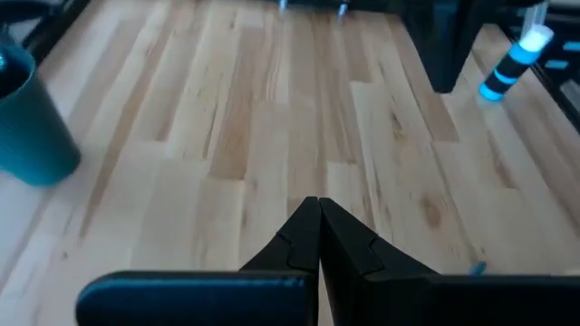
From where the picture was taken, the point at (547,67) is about 62.6cm away.
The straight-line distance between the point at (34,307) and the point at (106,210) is 8.6cm.
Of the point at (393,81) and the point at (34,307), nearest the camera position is the point at (34,307).
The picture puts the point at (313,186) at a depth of 31.1cm.
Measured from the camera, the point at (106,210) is 27.1cm away.
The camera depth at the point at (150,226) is 26.7cm.
